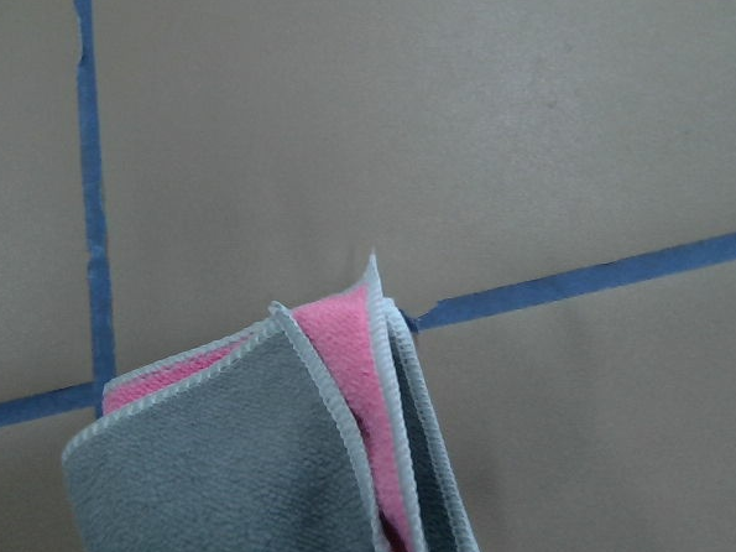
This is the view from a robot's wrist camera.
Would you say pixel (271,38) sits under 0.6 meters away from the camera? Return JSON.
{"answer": true}
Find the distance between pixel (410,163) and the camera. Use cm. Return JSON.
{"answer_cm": 24.0}
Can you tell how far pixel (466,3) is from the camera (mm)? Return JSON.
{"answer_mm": 259}
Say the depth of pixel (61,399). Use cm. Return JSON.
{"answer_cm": 23.5}
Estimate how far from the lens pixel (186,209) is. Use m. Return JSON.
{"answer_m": 0.251}
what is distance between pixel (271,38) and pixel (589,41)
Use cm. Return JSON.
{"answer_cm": 14.2}
